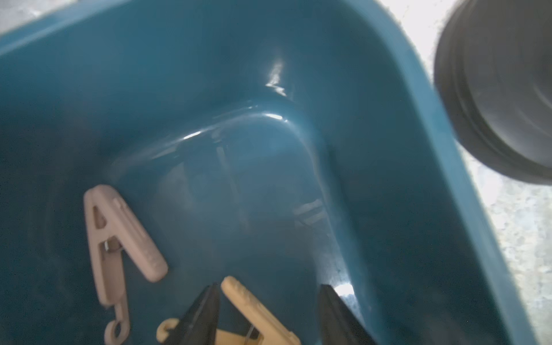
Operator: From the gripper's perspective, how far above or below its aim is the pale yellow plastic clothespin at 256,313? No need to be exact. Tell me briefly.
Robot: Shift 1 centimetre down to line up.
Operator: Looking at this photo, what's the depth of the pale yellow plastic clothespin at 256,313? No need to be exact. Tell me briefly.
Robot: Close to 10 centimetres.
